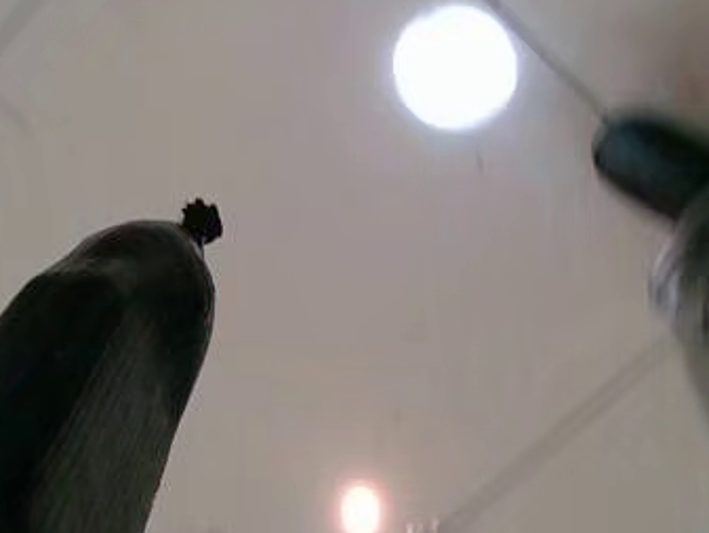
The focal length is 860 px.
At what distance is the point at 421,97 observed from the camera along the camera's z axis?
0.690 metres

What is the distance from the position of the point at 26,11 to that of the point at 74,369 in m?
0.795

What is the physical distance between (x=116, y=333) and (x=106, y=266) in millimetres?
10

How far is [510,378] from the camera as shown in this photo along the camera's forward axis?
28.96 inches

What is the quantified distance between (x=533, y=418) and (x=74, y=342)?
2.310 ft

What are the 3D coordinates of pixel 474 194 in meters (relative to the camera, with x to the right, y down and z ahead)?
(0.099, -0.059, 0.699)

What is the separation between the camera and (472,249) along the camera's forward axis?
0.712 m

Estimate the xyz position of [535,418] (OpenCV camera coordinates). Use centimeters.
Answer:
(15.5, 12.9, 74.1)

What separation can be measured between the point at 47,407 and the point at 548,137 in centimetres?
64.1

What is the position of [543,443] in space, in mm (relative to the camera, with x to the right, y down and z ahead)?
(163, 151, 745)

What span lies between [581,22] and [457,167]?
15.2 cm

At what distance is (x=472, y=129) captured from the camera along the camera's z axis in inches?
27.02

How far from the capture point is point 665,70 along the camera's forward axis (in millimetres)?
638

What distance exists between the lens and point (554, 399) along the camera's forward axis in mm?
731

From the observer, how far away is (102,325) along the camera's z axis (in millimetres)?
73

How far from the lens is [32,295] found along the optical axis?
0.078 m

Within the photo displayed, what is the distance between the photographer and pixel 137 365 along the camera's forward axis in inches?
3.08

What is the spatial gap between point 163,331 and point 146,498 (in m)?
0.015
